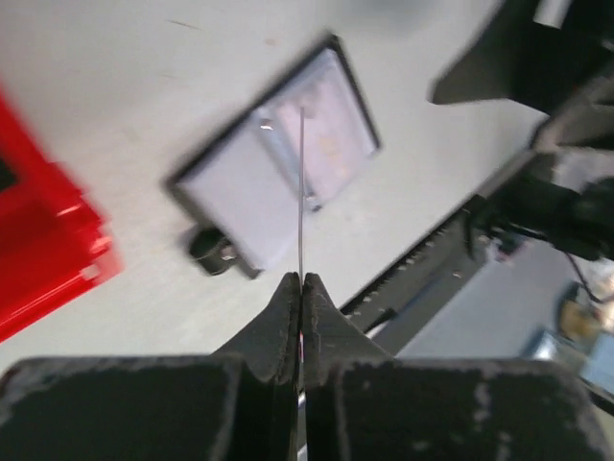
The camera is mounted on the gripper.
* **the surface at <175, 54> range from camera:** 0.23 m
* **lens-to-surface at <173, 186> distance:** 0.26 m
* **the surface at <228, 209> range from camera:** 0.27 m
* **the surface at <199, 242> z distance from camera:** 0.27 m
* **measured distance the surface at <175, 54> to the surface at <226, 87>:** 0.04 m
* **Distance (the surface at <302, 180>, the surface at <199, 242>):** 0.09 m
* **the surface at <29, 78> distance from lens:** 0.19 m
